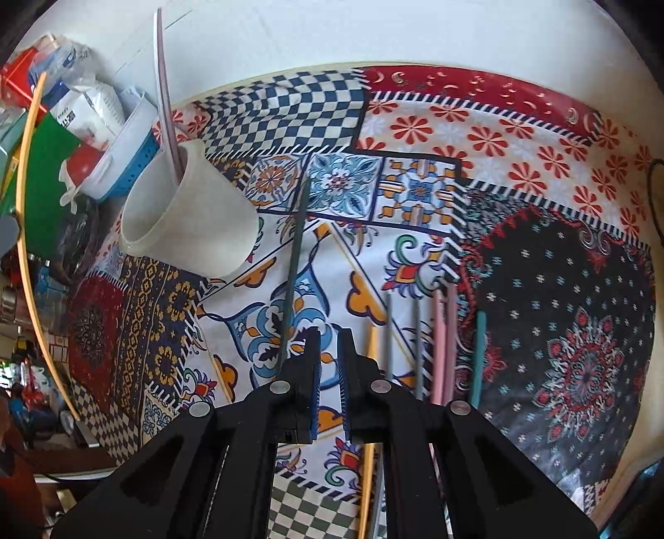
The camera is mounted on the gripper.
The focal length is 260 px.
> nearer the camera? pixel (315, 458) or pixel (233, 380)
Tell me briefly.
That's pixel (315, 458).
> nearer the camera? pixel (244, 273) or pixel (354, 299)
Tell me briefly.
That's pixel (354, 299).
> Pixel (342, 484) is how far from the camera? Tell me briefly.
Somewhere near 13.4 centimetres.
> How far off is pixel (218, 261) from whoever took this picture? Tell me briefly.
Roughly 18.1 centimetres.
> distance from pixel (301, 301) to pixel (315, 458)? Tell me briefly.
Roughly 11.5 centimetres.
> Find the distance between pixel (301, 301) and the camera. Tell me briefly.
Somewhere near 17.8 centimetres.
